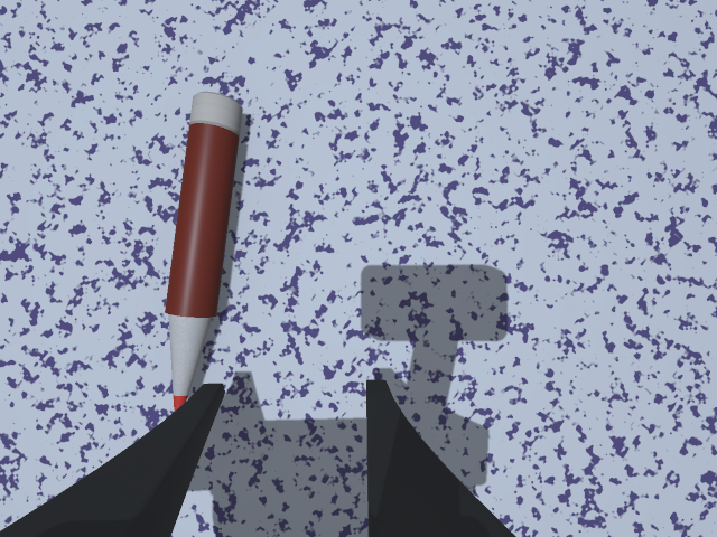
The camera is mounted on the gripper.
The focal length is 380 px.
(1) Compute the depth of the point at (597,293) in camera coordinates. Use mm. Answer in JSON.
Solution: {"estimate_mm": 141}
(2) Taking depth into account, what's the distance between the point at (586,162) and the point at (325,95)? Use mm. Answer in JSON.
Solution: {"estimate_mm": 100}
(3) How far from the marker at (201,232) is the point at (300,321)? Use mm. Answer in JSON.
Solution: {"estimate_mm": 46}
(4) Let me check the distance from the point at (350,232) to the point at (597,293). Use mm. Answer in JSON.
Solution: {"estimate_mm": 93}
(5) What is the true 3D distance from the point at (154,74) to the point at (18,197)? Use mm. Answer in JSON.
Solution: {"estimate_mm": 69}
